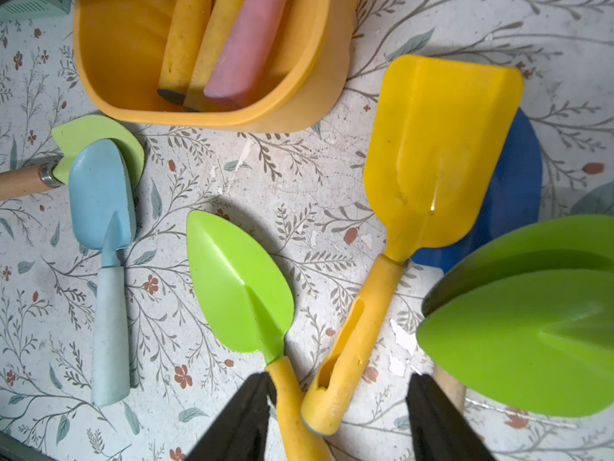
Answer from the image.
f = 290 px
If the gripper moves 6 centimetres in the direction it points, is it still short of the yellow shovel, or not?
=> yep
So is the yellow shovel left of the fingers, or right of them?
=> right
